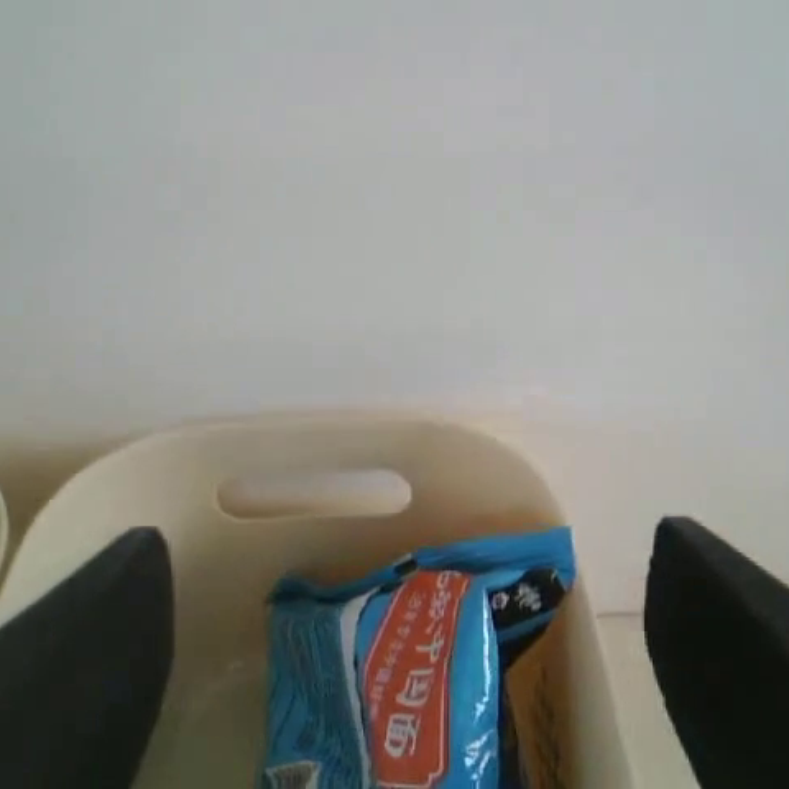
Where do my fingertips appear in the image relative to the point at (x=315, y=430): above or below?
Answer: The fingertips appear below the point at (x=315, y=430) in the image.
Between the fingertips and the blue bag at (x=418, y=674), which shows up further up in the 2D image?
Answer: The fingertips are further up in the 2D image.
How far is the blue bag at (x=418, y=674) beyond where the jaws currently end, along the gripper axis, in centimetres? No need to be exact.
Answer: 9 cm more.
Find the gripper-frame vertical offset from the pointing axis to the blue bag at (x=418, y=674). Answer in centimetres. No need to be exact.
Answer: You'd move 10 cm down.
